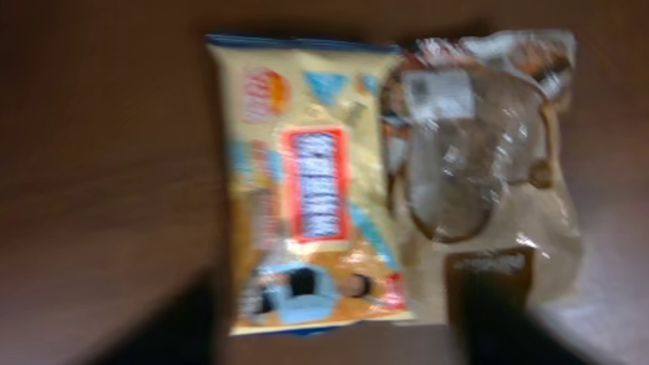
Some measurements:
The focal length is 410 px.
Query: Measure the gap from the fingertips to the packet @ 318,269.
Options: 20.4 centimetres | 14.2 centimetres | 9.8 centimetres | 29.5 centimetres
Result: 20.4 centimetres
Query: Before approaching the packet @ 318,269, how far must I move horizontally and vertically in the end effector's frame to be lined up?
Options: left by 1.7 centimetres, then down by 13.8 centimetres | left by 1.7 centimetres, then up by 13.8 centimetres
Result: left by 1.7 centimetres, then down by 13.8 centimetres
